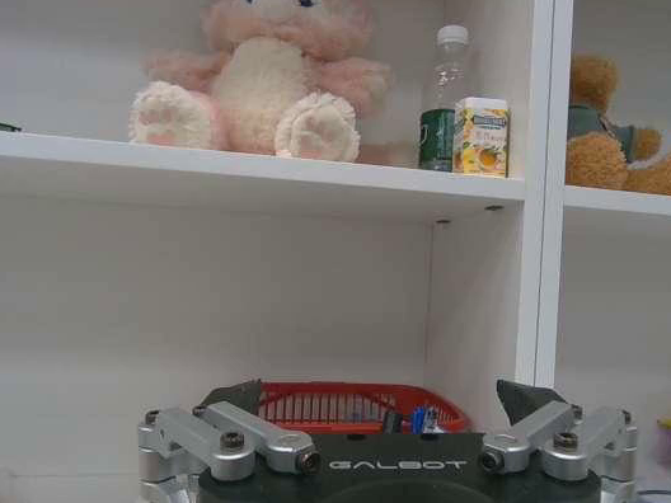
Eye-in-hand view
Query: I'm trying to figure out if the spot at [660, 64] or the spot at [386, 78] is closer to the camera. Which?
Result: The spot at [386, 78].
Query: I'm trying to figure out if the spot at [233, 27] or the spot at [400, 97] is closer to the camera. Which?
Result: The spot at [233, 27].
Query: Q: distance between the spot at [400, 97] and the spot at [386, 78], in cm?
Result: 13.9 cm.
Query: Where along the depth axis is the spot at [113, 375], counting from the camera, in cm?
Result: 59.5 cm.
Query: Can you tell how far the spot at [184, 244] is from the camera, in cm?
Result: 61.2 cm.
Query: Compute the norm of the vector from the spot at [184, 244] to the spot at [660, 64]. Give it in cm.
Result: 71.4 cm.
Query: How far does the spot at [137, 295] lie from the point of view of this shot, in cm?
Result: 60.2 cm.
